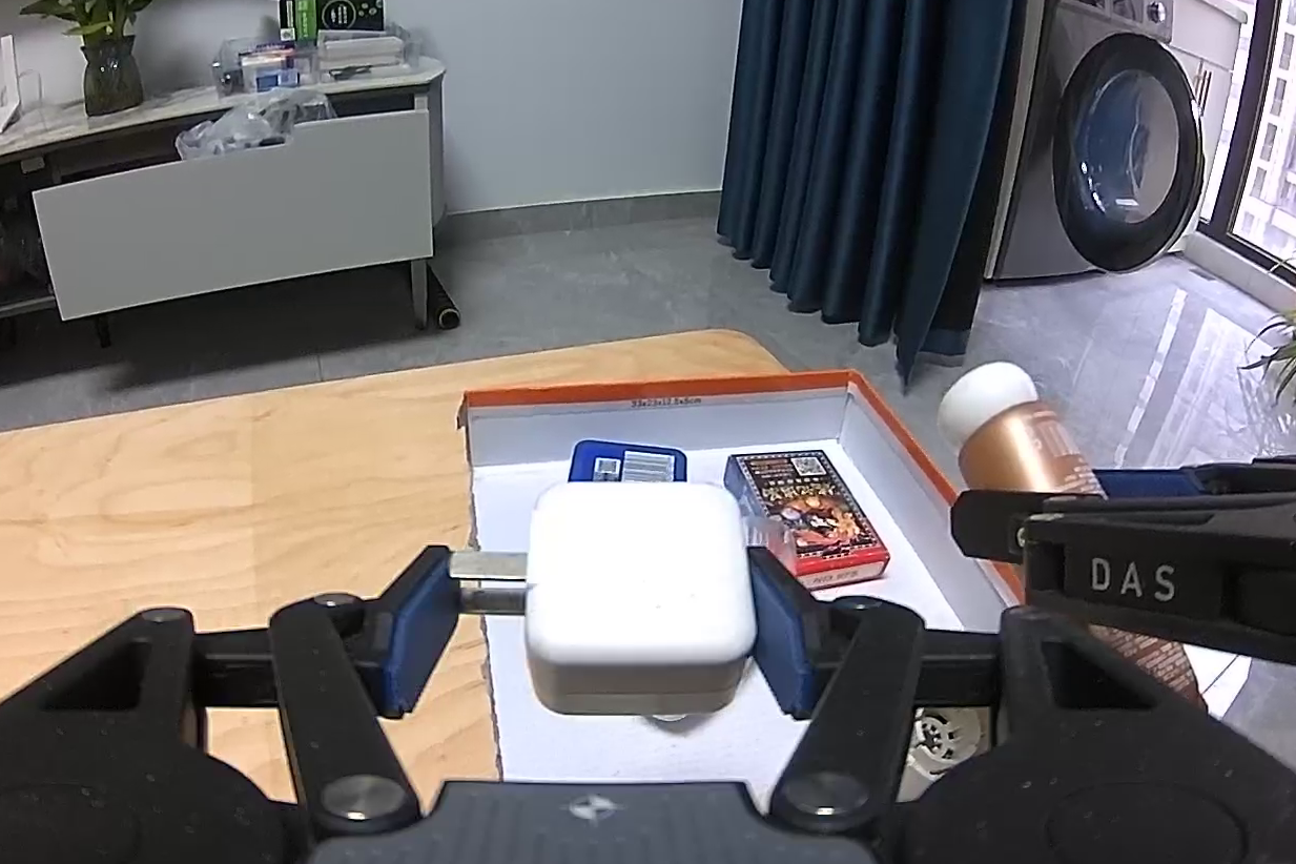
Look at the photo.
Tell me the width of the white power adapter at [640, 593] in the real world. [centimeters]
Around 3.9cm.
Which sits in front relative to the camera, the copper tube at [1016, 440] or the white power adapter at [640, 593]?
The white power adapter.
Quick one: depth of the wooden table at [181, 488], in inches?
Around 15.7in.
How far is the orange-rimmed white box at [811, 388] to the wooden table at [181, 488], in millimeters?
Around 368mm.
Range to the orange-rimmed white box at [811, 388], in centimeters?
Around 44.0cm.
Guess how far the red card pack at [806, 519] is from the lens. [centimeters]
Around 37.1cm.
